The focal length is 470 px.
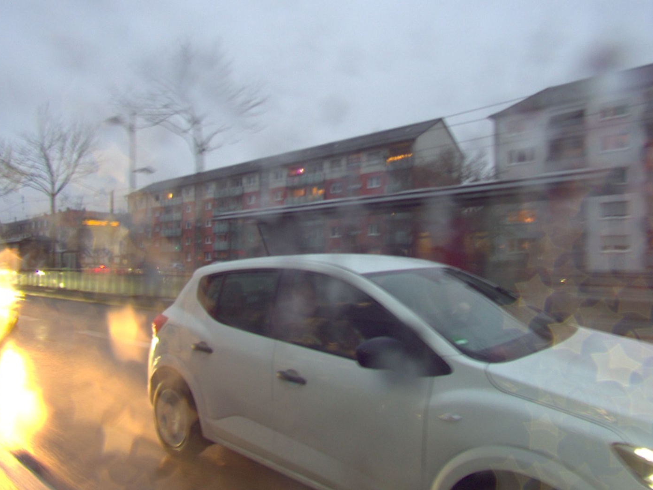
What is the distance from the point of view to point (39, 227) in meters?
58.1

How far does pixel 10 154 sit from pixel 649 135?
1703 inches

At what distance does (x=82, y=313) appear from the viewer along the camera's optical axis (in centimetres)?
1311

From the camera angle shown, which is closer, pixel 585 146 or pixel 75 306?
pixel 75 306

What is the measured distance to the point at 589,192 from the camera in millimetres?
8364

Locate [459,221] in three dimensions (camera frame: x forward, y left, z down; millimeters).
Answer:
(8665, -2454, -422)

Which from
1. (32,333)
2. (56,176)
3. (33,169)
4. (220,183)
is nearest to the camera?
(32,333)

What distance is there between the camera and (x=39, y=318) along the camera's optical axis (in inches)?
501

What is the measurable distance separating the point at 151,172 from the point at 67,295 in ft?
22.2

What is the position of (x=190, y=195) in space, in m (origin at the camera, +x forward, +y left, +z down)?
(76.85, 22.34, -7.86)

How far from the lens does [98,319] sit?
12.2 metres

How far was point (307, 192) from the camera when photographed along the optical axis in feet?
197

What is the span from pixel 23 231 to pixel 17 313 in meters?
54.2

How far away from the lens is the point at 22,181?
71.4 feet

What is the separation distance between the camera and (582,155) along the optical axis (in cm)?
4028

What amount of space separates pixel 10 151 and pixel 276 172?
4323 cm

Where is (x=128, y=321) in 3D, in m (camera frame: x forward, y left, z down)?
(11.30, 4.83, 1.82)

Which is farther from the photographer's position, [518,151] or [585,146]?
[518,151]

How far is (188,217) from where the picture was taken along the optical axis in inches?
3045

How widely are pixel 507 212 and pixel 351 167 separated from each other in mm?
48028

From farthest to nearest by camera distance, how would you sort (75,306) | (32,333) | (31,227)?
(31,227) > (75,306) > (32,333)

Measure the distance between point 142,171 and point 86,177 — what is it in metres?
10.2

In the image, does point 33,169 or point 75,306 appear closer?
point 75,306
